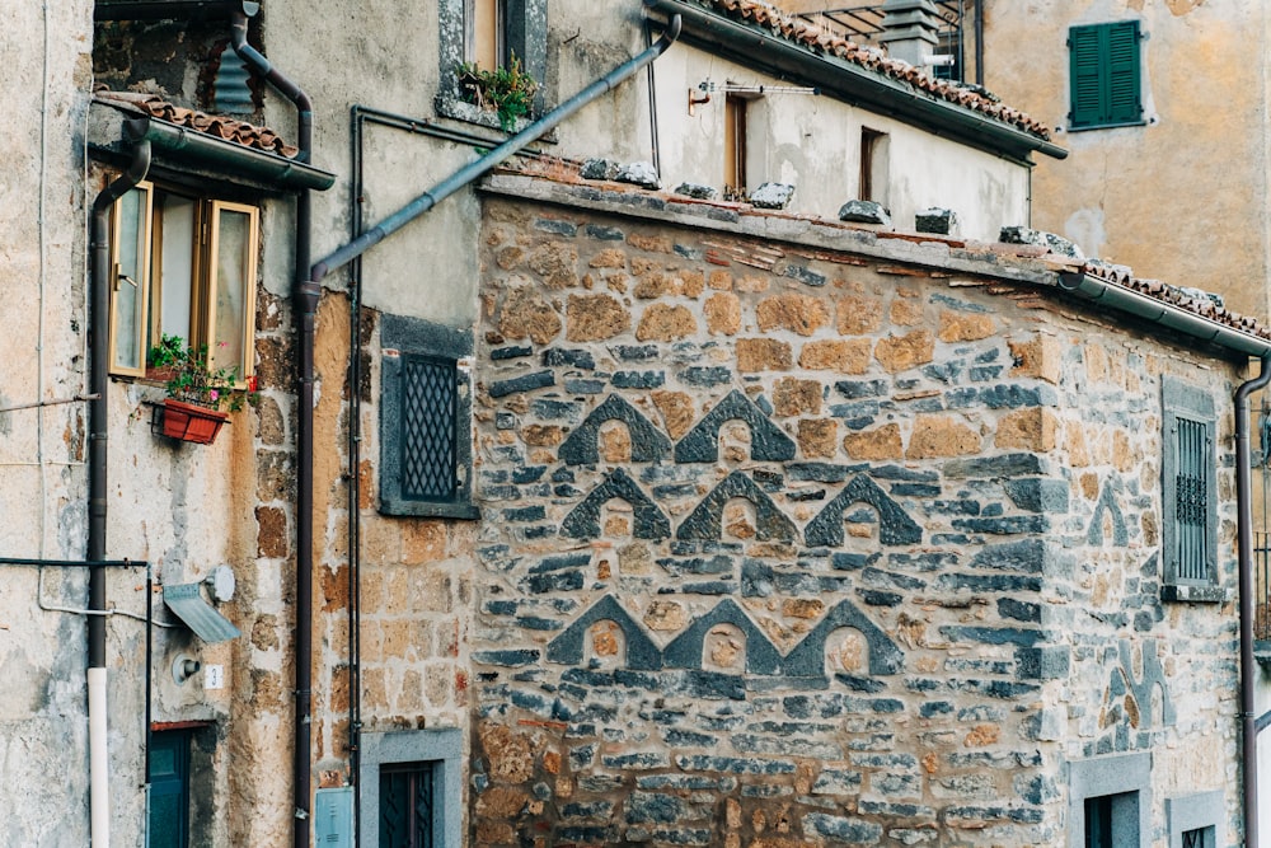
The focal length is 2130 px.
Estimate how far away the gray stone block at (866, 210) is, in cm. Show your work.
Opposite edges: (838, 213), (889, 217)
Real size ≈ 26.6 cm
Apparent size = √((889 - 838)² + (217 - 213)²) = 51 px
Distance = focal length · real size / apparent size = 2130 · 26.6 / 51 = 1110.9 cm
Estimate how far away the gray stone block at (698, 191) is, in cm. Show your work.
Opposite edges: (676, 188), (717, 195)
Real size ≈ 22.1 cm
Apparent size = √((717 - 676)² + (195 - 188)²) = 42 px
Distance = focal length · real size / apparent size = 2130 · 22.1 / 42 = 1120.8 cm
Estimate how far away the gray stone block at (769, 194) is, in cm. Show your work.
Opposite edges: (749, 194), (792, 198)
Real size ≈ 22.7 cm
Apparent size = √((792 - 749)² + (198 - 194)²) = 43 px
Distance = focal length · real size / apparent size = 2130 · 22.7 / 43 = 1124.4 cm
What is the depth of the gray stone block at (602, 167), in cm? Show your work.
Opposite edges: (580, 168), (620, 170)
Real size ≈ 21.6 cm
Apparent size = √((620 - 580)² + (170 - 168)²) = 40 px
Distance = focal length · real size / apparent size = 2130 · 21.6 / 40 = 1150.2 cm
